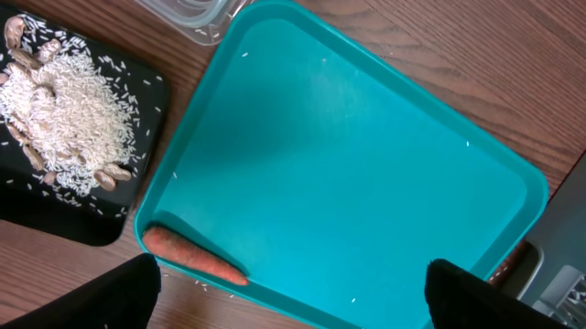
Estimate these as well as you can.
After turning this image 90 degrees to the right, is the black tray located at <35, 210> in the bottom or top half? Top.
If air were blown at the carrot from the outside inward toward the photo's middle, which way would the carrot be pushed, right or left? Right.
